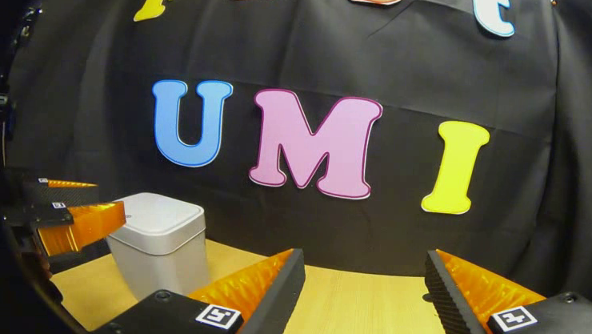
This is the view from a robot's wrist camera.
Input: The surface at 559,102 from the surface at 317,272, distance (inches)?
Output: around 39.6in
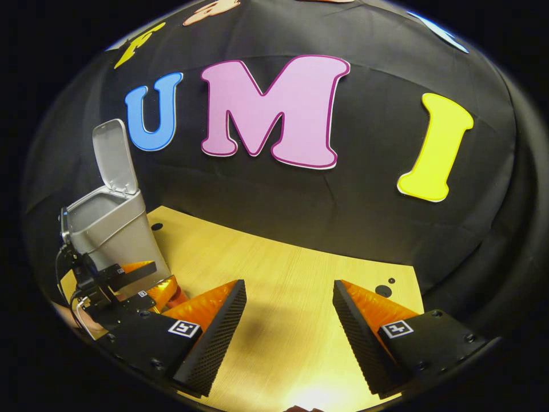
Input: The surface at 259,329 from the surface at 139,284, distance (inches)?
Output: around 12.2in
